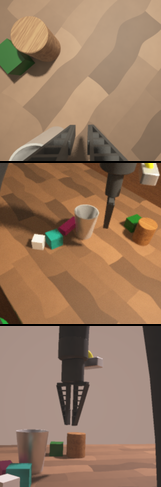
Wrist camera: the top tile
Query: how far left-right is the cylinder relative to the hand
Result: 0.076 m left
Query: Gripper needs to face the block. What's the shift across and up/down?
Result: 0.135 m left and 0.101 m up
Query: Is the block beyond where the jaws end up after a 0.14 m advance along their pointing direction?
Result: no
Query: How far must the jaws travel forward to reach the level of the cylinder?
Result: approximately 0.041 m
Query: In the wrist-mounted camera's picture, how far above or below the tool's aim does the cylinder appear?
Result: 0.125 m up
